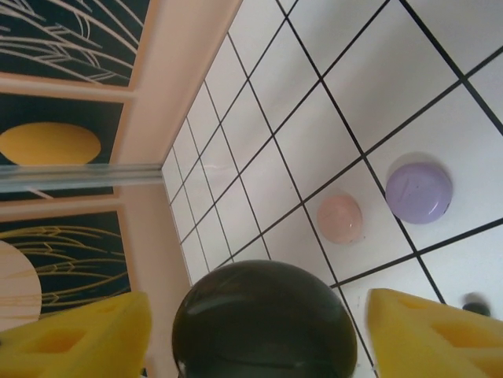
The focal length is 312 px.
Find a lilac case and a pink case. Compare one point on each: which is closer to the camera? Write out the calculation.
Lilac case: pixel (418, 194), depth ~ 23.8 cm
Pink case: pixel (339, 218), depth ~ 30.7 cm
Depths: 23.8 < 30.7
Closer to the camera: lilac case
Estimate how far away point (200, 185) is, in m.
0.60
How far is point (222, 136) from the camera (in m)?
0.52
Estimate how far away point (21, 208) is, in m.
0.65
